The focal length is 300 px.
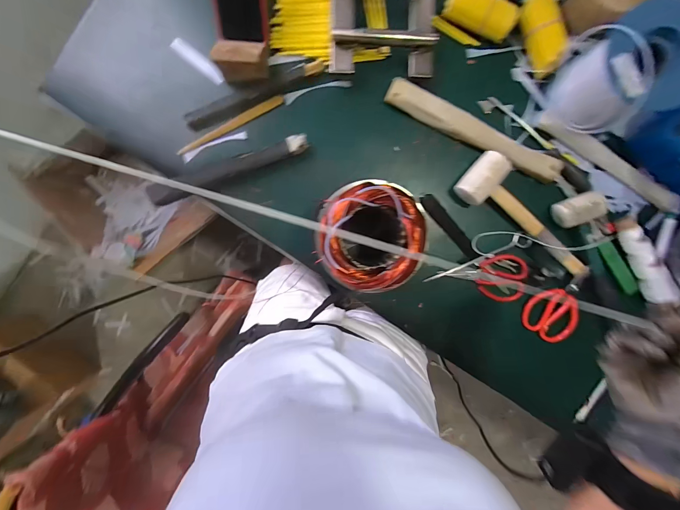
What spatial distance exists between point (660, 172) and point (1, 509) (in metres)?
1.162

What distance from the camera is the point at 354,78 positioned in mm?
557

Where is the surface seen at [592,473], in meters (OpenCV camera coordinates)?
(0.238, 0.206, 0.284)

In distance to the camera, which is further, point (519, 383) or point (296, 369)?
point (519, 383)

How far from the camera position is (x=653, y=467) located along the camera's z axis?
0.894 feet

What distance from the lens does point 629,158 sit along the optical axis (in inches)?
22.08

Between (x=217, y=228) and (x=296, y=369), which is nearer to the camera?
(x=296, y=369)

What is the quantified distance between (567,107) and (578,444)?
51.3 centimetres

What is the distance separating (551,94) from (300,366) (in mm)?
622

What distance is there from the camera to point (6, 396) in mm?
1049

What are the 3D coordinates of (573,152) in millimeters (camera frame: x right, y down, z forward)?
(426, -187, 550)

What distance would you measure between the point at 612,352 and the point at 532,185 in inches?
13.40

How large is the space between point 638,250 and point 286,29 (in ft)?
2.465

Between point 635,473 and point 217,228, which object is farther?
point 217,228

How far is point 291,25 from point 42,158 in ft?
2.575

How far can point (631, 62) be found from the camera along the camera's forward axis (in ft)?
1.358

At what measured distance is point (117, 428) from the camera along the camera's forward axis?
660 millimetres

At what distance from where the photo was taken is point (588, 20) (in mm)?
517

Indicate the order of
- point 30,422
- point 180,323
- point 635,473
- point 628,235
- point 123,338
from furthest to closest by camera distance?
1. point 123,338
2. point 30,422
3. point 180,323
4. point 628,235
5. point 635,473

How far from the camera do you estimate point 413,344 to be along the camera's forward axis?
1.791 feet

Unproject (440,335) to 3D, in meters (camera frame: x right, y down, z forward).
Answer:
(0.206, 0.166, 0.618)

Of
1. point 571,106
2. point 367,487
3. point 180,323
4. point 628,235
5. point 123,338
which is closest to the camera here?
point 367,487

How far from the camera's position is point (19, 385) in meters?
1.077
